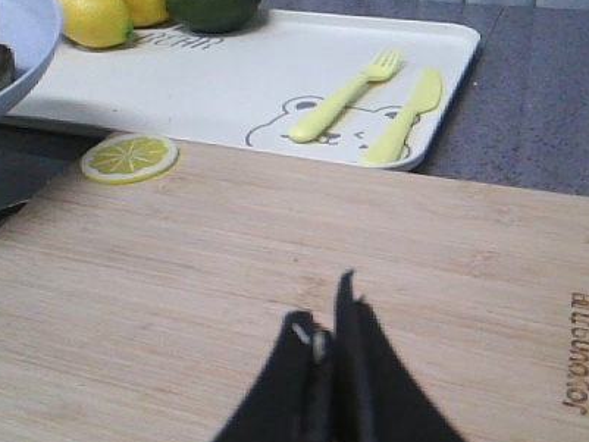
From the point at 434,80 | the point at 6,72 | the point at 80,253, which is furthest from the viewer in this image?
the point at 434,80

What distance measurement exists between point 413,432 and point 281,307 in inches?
9.99

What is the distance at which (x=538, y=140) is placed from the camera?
1.561 ft

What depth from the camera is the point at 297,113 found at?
1.713ft

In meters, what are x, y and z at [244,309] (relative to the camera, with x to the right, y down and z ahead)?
(-0.023, 0.040, 0.333)

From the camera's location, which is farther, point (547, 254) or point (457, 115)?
point (457, 115)

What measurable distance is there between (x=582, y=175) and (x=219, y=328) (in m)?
0.248

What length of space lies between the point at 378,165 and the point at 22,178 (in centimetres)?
22.9

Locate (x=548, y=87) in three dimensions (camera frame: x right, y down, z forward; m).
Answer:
(0.194, -0.102, 0.543)

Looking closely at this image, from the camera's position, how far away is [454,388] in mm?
286

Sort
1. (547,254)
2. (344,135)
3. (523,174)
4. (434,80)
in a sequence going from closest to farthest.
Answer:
(547,254)
(523,174)
(344,135)
(434,80)

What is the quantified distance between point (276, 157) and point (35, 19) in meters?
0.167

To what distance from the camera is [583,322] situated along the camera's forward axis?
31.0 cm

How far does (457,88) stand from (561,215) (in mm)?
200

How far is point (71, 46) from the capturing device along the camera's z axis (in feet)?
2.163

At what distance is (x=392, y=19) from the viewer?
64.6 cm

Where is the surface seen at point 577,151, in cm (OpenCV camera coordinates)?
(18.3, -4.4, 46.0)

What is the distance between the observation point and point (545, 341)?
30.3 centimetres

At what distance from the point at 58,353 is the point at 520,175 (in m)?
0.282

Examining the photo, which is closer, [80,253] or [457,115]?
[80,253]

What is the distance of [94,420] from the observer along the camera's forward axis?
11.30 inches

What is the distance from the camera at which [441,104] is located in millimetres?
507

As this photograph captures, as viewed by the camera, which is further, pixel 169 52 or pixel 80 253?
pixel 169 52
